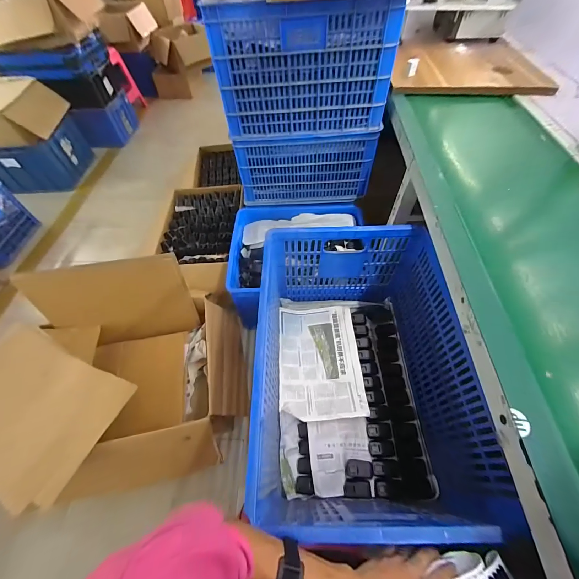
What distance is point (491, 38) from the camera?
1.276 m

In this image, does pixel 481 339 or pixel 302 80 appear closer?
pixel 481 339

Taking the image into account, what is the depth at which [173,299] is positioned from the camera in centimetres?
110.2

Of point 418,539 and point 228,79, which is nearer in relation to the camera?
point 418,539

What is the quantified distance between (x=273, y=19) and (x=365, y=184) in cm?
64.7

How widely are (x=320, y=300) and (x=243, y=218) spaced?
558 millimetres

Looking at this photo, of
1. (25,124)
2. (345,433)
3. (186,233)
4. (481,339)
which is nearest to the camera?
(481,339)

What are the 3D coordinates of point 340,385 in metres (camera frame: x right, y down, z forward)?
(0.161, 0.304, 0.851)

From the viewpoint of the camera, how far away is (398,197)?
0.914 metres

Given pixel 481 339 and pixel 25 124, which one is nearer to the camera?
pixel 481 339

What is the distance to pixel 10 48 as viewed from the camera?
5.154 feet

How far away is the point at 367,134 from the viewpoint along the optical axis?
1.023 m

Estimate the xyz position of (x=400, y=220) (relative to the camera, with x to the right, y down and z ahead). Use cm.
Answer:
(38.9, -24.2, 94.0)

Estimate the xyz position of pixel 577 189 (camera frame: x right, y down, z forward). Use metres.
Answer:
(0.810, -0.282, 0.754)

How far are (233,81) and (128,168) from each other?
1590 millimetres

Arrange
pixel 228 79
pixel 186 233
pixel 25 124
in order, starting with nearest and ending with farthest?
pixel 228 79, pixel 186 233, pixel 25 124

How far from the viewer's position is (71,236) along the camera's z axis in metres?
1.662

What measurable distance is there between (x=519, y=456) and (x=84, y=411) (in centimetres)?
103.0

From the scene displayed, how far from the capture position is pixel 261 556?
1.180 ft

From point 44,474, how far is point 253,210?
1128 mm

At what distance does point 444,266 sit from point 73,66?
96.19 inches

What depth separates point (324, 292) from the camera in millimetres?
1004

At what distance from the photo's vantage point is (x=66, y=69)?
66.30 inches
